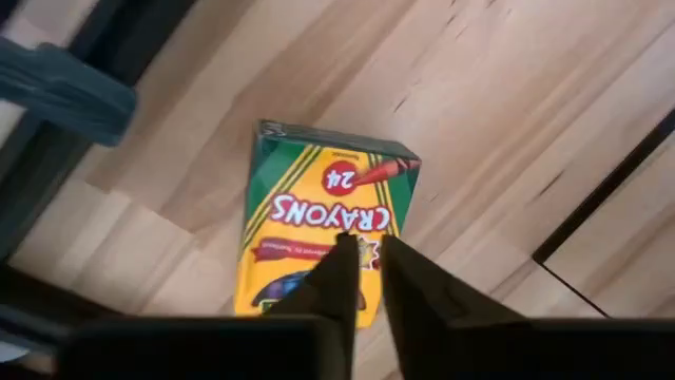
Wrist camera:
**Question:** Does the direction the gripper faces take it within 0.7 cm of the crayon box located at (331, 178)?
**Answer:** No.

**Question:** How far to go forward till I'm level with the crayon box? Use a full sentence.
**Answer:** Along the tool axis, the crayon box sits beyond the tool tip by 4.7 cm.

